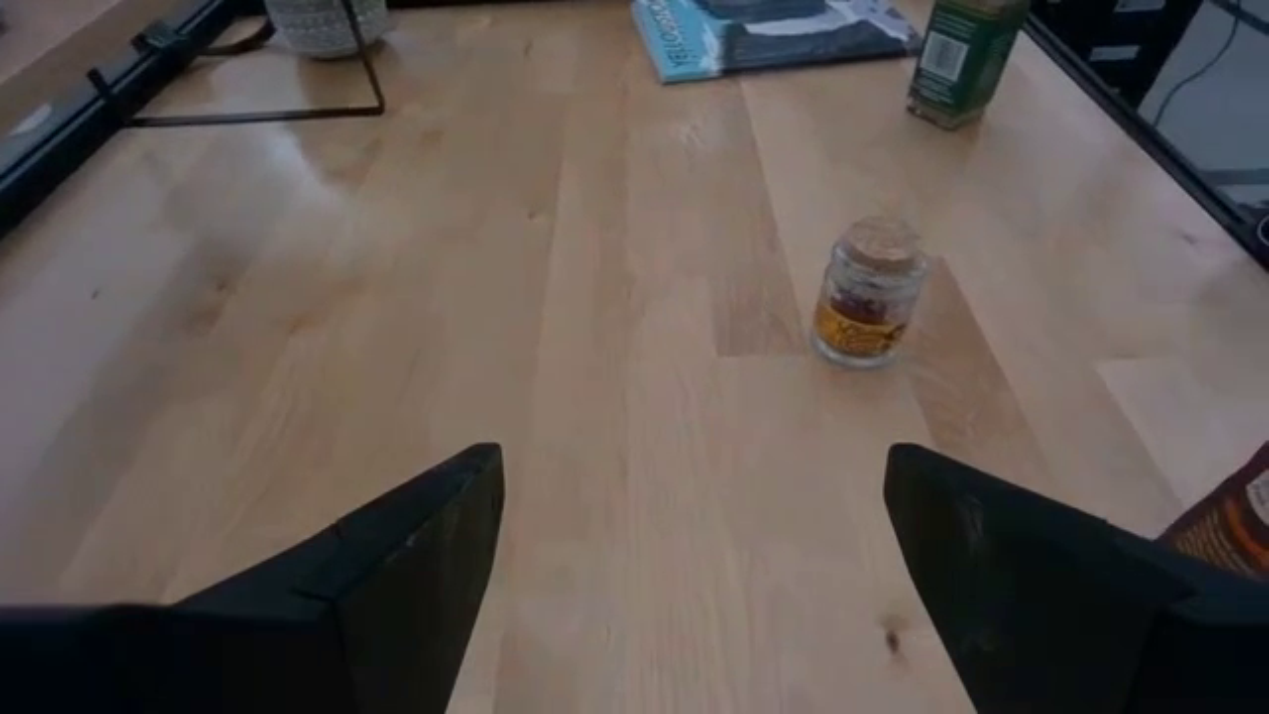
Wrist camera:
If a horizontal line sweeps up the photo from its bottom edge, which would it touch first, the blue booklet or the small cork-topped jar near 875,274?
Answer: the small cork-topped jar
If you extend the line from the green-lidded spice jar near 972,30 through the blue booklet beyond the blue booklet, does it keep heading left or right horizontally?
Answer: left
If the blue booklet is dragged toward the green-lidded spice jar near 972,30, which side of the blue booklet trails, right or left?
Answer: left
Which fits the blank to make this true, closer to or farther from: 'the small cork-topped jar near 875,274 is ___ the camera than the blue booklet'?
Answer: closer to
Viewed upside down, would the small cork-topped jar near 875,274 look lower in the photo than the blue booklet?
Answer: no
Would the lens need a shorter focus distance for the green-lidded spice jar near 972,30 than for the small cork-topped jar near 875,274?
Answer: no
